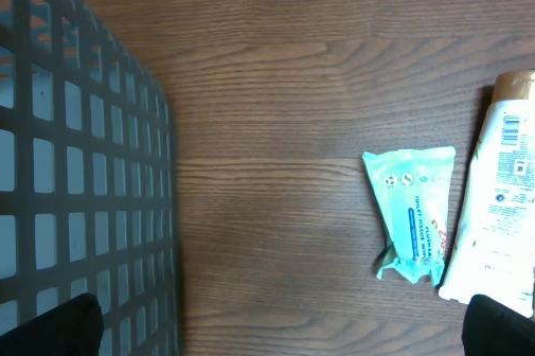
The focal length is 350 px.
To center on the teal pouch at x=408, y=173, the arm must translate right.
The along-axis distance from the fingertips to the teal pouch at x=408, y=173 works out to 22.0 centimetres.
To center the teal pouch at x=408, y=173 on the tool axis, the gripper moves 12.1 centimetres right and 5.1 centimetres down.
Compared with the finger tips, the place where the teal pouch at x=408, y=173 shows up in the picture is higher.
